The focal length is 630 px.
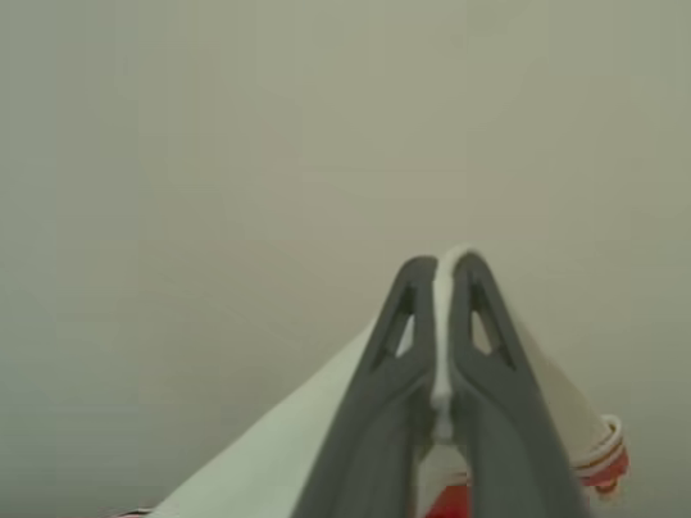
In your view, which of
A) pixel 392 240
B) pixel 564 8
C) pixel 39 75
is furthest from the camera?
pixel 39 75

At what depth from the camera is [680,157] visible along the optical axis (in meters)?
0.303

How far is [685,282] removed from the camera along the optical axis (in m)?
0.328

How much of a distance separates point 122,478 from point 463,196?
40.1 centimetres

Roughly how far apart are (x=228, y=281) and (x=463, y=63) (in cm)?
21.7

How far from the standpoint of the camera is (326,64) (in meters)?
0.356

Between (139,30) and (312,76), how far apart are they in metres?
0.107

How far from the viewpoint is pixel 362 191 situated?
0.380m

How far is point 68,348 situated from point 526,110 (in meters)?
0.394

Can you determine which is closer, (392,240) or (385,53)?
(385,53)

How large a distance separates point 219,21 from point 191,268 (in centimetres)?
16.5

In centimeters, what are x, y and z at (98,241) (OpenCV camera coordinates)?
(-16.6, -1.2, 47.2)

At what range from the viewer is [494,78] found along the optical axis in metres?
0.324

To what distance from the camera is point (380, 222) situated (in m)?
0.385

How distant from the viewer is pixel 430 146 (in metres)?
0.353

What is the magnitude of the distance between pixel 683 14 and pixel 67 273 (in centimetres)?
43.6

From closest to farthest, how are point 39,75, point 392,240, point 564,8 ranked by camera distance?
point 564,8 < point 392,240 < point 39,75

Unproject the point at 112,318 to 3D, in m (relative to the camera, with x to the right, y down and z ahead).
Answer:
(-0.166, 0.043, 0.500)

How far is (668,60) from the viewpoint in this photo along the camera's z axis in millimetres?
287

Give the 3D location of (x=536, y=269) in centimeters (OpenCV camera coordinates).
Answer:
(11.2, 0.6, 36.0)

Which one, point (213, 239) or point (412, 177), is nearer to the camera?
point (412, 177)

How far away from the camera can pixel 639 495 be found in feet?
1.307

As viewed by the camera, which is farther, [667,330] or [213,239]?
[213,239]
